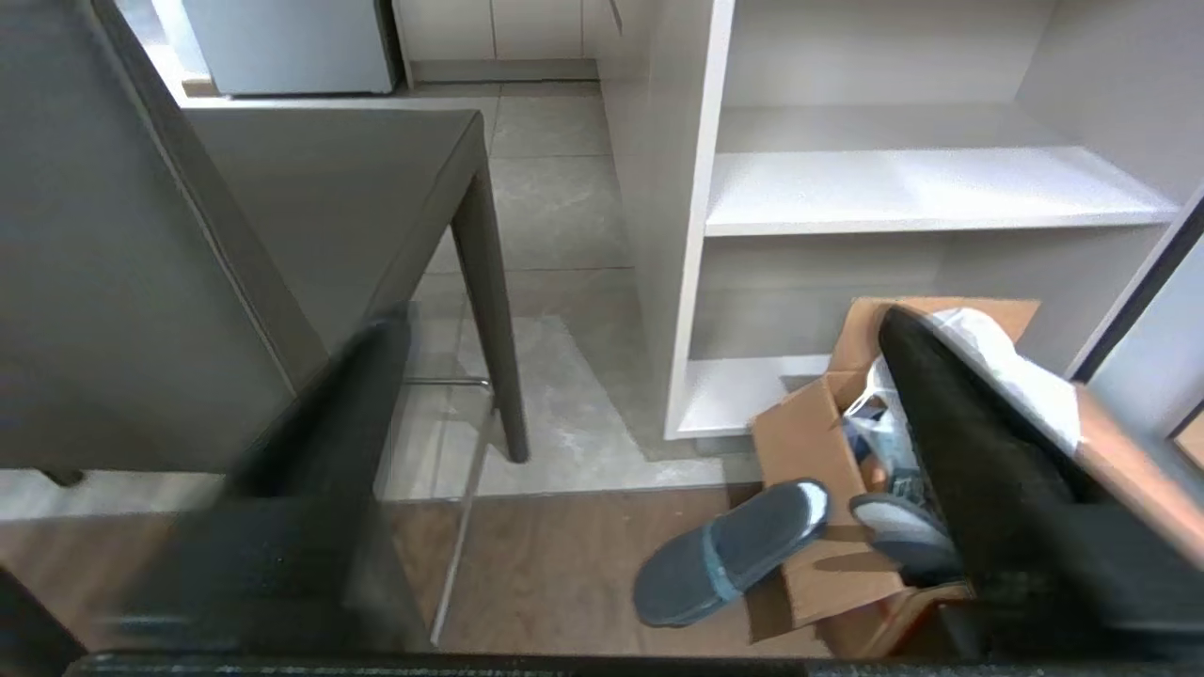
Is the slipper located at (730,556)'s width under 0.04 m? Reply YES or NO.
NO.
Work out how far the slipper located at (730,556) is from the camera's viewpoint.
I'd say 68.8 cm.
